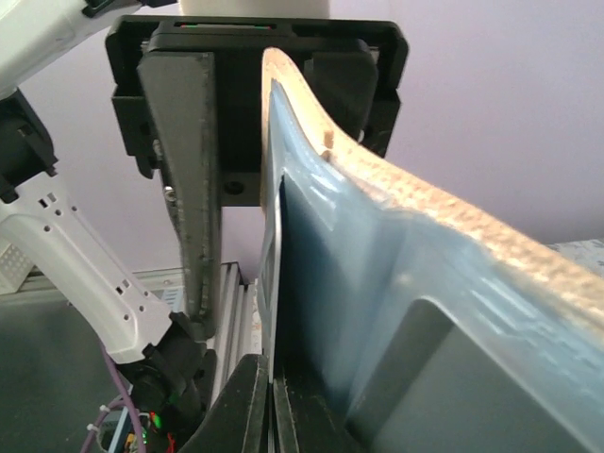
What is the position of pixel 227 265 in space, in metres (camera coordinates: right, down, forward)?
(-0.140, 0.073, 0.752)

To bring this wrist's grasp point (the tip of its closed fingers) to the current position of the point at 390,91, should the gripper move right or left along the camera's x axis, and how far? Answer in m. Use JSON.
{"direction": "right", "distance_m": 0.039}

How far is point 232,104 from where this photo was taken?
0.134m

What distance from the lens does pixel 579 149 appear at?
2.174ft

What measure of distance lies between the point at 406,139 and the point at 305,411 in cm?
61.9

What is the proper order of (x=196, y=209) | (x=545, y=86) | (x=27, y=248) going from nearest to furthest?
(x=196, y=209)
(x=27, y=248)
(x=545, y=86)

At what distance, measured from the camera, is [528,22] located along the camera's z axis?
0.561 meters

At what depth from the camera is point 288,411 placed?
64 mm

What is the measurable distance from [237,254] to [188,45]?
641 millimetres

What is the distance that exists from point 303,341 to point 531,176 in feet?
2.327

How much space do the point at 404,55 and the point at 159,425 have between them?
0.467 m

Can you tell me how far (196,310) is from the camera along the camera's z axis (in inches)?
3.57

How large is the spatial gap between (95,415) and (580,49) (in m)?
0.815

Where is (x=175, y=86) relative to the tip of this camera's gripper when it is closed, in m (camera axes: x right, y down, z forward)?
(-0.029, -0.074, 0.016)

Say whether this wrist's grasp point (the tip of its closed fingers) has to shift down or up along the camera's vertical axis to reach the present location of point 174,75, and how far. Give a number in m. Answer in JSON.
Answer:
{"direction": "up", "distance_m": 0.077}

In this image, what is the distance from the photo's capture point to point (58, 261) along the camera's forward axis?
346 millimetres

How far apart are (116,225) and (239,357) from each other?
13.04 inches

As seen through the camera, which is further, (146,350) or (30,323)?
(30,323)

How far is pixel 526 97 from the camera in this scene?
0.615 meters

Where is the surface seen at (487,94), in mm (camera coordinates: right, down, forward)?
(267, -190, 609)

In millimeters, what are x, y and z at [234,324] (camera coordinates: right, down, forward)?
(-108, 155, 635)

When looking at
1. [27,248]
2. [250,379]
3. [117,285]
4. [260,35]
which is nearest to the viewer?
[250,379]

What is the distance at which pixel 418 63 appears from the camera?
1.905 ft

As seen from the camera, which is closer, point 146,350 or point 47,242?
point 47,242

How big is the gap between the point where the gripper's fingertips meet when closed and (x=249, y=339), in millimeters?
531

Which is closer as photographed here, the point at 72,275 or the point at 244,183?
the point at 244,183

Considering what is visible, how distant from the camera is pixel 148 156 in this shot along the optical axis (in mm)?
161
